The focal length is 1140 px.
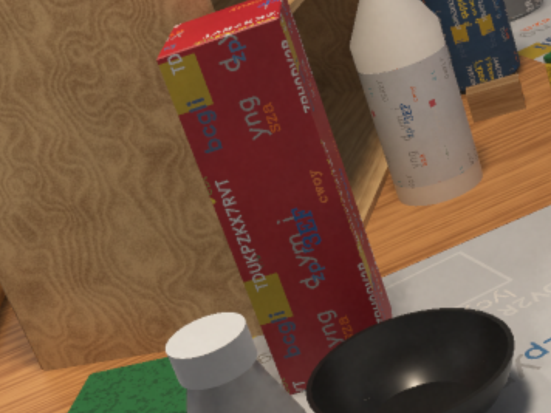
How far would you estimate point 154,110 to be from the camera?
0.670 metres

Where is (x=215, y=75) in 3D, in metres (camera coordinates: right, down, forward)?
(-0.030, -0.066, 0.571)

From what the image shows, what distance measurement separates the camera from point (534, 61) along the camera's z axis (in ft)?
3.426

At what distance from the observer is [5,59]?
26.83 inches

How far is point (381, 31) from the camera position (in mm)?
781

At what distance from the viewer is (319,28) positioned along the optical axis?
1.119 m

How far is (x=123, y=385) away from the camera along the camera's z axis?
2.080 ft

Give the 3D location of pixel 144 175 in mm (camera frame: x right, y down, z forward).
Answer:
(-80, -19, 691)

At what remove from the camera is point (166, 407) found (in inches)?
23.36

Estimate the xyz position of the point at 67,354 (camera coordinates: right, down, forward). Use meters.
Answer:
(-0.142, 0.101, 0.769)

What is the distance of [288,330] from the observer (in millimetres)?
623

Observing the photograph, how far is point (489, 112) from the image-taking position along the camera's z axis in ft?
3.094
